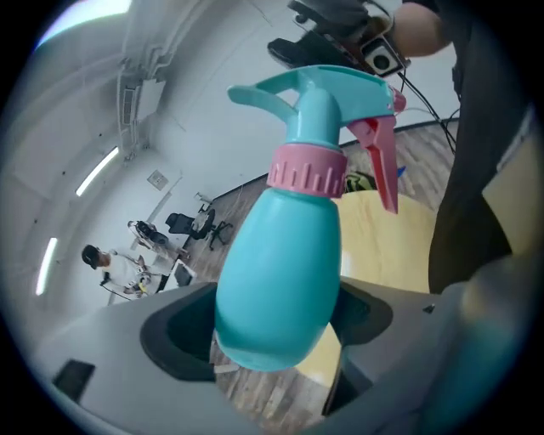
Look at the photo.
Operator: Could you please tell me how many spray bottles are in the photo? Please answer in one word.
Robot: One
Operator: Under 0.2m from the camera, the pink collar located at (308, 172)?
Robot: yes
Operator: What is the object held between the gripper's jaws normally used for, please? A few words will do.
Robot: Spraying liquids as a mist
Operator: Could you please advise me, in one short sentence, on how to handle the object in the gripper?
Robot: Please hold it firmly around the body without squeezing too hard, and keep it upright to avoid leaks.
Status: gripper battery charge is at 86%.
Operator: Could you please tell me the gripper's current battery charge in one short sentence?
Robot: The gripper's battery charge is at 86%.
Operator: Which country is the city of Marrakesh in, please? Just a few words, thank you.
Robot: Morocco, in North Africa
